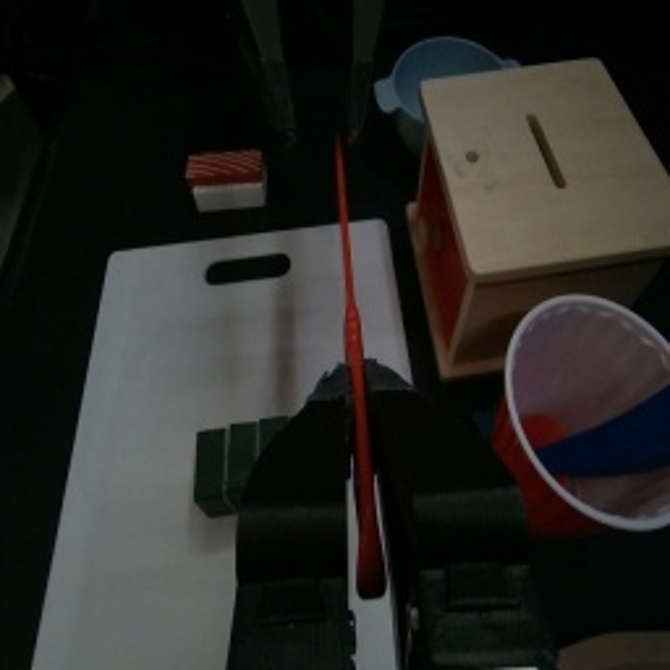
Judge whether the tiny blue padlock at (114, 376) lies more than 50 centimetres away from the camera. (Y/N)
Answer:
tiny blue padlock not found
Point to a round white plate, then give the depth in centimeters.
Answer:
not in the image
